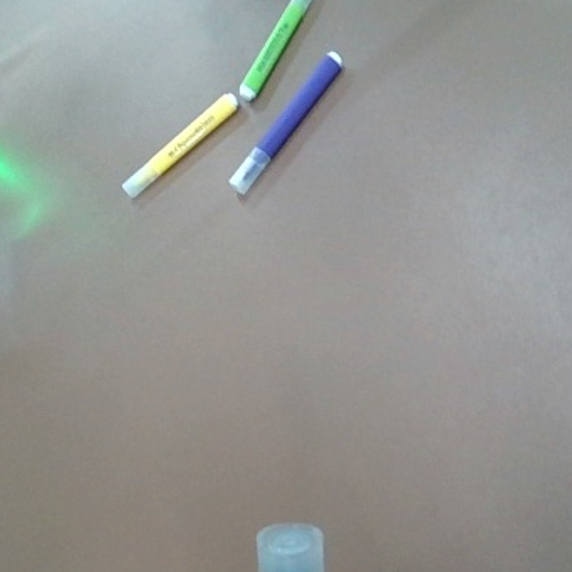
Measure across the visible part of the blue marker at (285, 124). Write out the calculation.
Actual span ≈ 13.2 cm
Endpoints: (236, 189), (338, 56)
Span in the image = sqrt((338 - 236)^2 + (189 - 56)^2) = 168 px
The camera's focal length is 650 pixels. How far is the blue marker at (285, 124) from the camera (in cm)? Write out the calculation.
Distance from the camera = focal length * actual span / span in the image = 650 * 13.2 / 168 = 51.1 cm
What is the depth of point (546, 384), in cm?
30.7
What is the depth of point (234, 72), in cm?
60.6
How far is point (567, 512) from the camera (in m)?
0.276
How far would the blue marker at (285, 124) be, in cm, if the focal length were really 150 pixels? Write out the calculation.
Distance from the camera = focal length * actual span / span in the image = 150 * 13.2 / 168 = 11.8 cm
